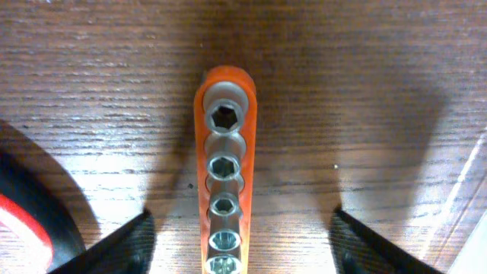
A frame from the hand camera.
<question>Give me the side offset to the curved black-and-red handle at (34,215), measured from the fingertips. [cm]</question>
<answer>Left by 7.2 cm.</answer>
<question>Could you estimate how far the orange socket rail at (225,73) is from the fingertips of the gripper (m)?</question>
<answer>0.061 m.</answer>
